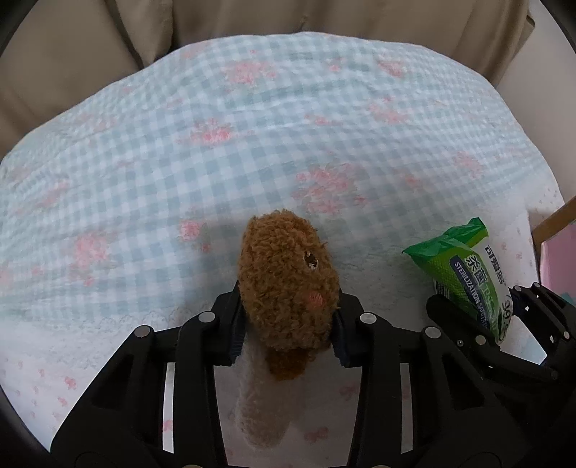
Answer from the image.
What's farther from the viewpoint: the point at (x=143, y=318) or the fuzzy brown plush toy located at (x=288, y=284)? The point at (x=143, y=318)
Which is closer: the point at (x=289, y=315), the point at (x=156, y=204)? The point at (x=289, y=315)
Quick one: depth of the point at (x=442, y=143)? 200 millimeters
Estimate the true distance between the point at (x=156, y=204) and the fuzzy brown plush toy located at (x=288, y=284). 117 millimeters
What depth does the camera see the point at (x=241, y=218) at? 143 millimeters
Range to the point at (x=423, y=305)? 124 millimeters
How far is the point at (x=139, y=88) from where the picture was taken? 202 millimeters
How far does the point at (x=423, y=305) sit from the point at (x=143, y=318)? 183 millimeters
